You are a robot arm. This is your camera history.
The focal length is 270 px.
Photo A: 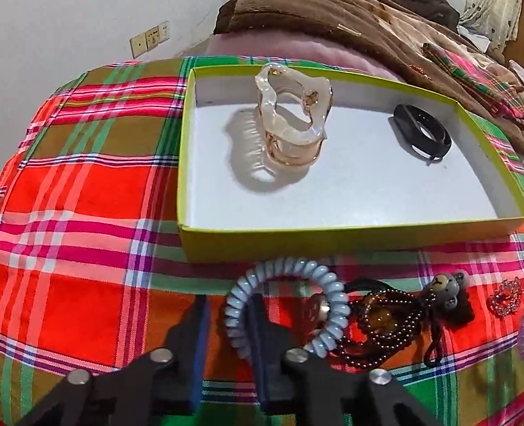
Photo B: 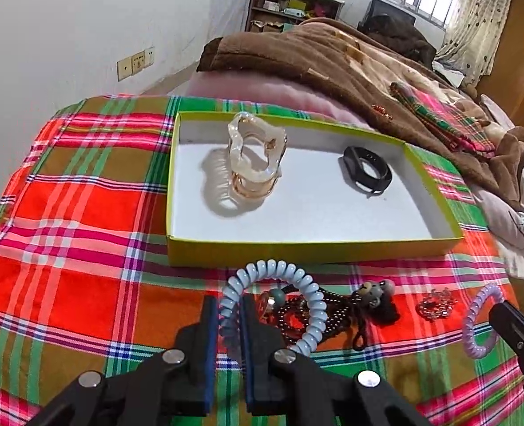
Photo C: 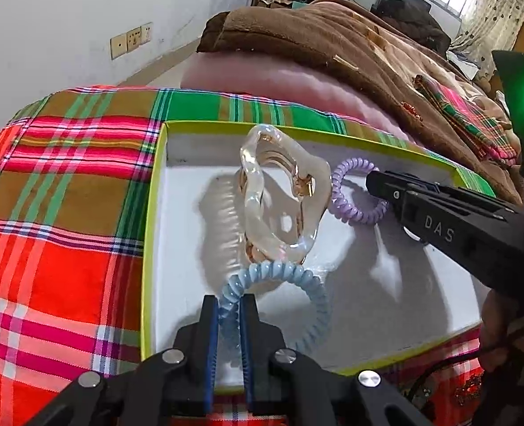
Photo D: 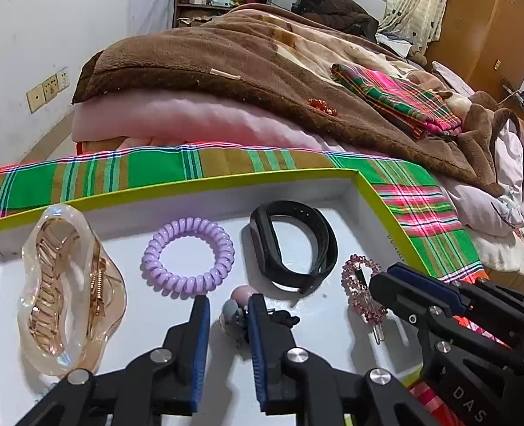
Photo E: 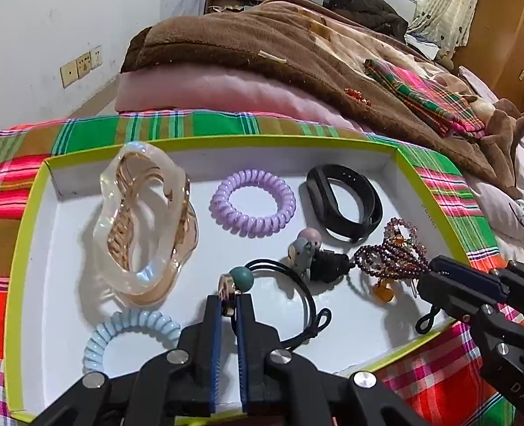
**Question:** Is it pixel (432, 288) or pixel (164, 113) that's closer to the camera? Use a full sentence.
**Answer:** Of pixel (432, 288) and pixel (164, 113), the lower depth value goes to pixel (432, 288).

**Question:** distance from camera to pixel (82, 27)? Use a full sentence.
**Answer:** From where the picture was taken, pixel (82, 27) is about 27.5 in away.

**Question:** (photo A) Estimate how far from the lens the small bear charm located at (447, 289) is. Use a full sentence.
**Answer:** The small bear charm located at (447, 289) lies at roughly 4.8 in from the camera.

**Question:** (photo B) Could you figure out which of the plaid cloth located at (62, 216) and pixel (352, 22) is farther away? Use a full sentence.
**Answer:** Between the plaid cloth located at (62, 216) and pixel (352, 22), the object deeper in the scene is pixel (352, 22).

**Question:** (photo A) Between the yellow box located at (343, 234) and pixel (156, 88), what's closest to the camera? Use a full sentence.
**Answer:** From the camera's viewpoint, the closer of the yellow box located at (343, 234) and pixel (156, 88) is the yellow box located at (343, 234).

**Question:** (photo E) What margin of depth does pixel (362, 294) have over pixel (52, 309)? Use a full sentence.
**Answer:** With pixel (52, 309) set to zero depth, pixel (362, 294) sits at 2.0 in.

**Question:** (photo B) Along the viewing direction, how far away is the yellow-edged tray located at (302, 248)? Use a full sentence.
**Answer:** The camera is separated from the yellow-edged tray located at (302, 248) by 6.9 in.

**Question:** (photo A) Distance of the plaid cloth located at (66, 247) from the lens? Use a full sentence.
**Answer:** The picture puts the plaid cloth located at (66, 247) at a depth of 4.8 in.

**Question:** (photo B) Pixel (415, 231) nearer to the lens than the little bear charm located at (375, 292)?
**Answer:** Nope

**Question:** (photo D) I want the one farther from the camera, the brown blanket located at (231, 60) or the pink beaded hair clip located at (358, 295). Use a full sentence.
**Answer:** Of the pair the brown blanket located at (231, 60) and the pink beaded hair clip located at (358, 295), the one farther out is the brown blanket.

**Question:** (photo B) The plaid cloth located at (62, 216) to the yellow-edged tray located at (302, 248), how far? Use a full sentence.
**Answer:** The distance separating the plaid cloth located at (62, 216) and the yellow-edged tray located at (302, 248) is roughly 7.1 in.

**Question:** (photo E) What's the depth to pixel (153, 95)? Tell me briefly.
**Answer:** The range from the camera to pixel (153, 95) is 13.6 in.

